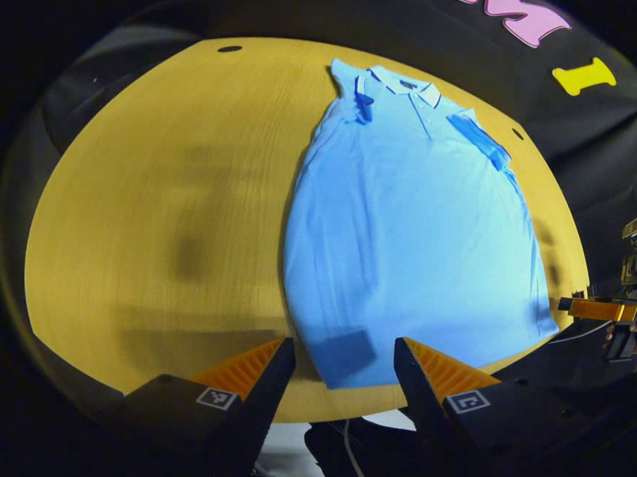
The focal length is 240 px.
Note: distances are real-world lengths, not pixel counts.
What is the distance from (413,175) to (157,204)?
256 mm

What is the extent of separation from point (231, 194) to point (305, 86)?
0.232 metres

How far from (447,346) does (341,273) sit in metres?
0.123

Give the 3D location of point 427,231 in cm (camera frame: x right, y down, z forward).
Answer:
(10.5, -0.8, 21.1)

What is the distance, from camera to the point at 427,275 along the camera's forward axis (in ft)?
0.626

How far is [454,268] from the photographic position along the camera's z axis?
201mm

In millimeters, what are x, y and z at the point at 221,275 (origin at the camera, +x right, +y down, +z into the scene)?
(-69, 29, 155)

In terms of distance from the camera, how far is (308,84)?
282 mm

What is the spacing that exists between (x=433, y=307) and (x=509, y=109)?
891 millimetres

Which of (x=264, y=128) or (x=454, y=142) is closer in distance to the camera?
(x=264, y=128)

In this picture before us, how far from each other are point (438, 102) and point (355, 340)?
504 millimetres

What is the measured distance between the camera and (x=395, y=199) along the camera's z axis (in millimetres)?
217

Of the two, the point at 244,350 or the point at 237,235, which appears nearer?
the point at 244,350

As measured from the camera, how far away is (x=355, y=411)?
134 millimetres

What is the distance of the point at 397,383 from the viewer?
14.9cm

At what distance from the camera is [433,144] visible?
0.914ft

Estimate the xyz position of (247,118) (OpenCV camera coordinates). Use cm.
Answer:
(-8.4, -14.9, 22.4)

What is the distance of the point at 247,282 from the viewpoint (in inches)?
6.24

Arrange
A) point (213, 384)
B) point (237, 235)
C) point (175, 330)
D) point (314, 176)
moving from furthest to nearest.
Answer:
point (314, 176), point (237, 235), point (175, 330), point (213, 384)

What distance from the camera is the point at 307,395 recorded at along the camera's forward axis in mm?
135

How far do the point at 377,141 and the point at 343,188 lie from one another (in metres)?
0.097

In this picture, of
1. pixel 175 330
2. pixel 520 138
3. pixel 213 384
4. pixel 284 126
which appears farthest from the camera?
pixel 520 138
